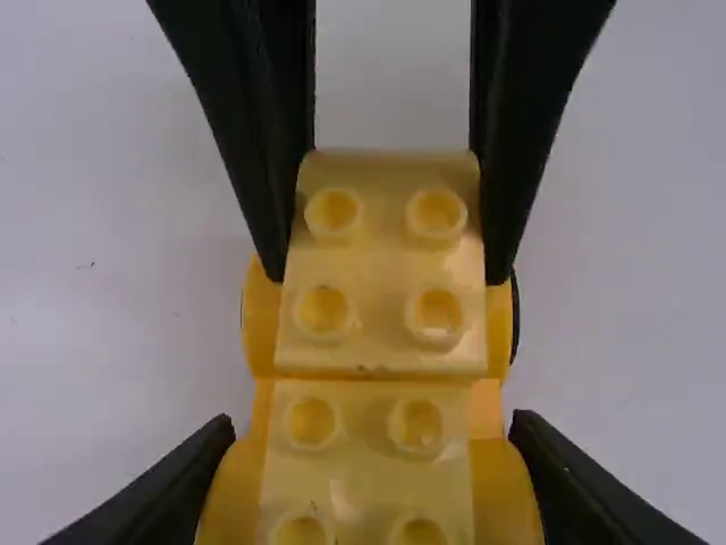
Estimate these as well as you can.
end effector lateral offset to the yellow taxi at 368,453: 0.1 cm to the left.
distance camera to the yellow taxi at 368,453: 6.4 cm.
